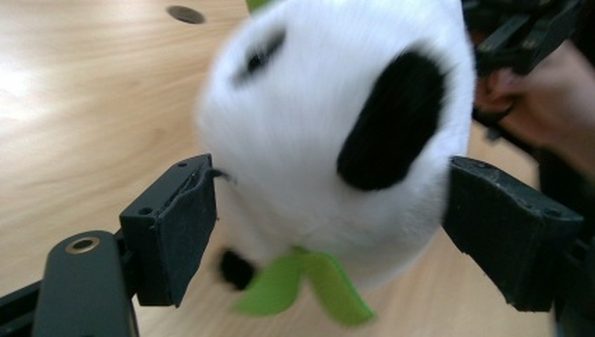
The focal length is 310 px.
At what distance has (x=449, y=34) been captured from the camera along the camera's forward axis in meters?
0.106

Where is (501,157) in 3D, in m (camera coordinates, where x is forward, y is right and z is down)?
(0.449, 0.303, -0.016)

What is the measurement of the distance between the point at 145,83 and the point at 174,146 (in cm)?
8.5

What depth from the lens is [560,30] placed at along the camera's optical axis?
0.195 meters

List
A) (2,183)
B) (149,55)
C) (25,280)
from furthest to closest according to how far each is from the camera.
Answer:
1. (149,55)
2. (2,183)
3. (25,280)

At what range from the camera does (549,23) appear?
0.608ft

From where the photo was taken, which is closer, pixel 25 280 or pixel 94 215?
pixel 25 280

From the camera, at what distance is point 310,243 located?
0.125 meters

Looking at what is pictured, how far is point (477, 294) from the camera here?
0.251 m

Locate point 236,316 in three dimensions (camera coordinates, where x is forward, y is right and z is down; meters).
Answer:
(0.174, -0.035, 0.085)

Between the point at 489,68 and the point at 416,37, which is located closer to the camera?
the point at 416,37

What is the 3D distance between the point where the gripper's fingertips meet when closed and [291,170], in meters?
0.014

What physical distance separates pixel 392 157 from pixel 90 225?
177 mm

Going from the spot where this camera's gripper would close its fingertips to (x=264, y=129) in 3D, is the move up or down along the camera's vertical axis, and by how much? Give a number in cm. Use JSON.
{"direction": "up", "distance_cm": 2.2}

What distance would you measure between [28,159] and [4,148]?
1.6cm

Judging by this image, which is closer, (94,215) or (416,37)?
(416,37)

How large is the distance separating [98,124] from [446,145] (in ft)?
0.796

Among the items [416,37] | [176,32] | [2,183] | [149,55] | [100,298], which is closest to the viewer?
[100,298]

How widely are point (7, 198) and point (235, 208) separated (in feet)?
0.468

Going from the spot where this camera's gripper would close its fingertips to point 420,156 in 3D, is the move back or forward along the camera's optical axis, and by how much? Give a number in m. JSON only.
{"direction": "back", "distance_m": 0.021}

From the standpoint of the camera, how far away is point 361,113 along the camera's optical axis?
0.108m

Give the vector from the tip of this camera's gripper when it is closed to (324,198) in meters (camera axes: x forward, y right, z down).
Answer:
(0.005, 0.001, 0.004)

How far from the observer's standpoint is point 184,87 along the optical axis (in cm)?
29.9

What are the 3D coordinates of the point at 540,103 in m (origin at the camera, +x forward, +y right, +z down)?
(0.238, 0.192, -0.052)

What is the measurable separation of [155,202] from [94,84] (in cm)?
24.7

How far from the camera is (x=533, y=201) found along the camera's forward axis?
0.069 m

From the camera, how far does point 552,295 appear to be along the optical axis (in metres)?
0.068
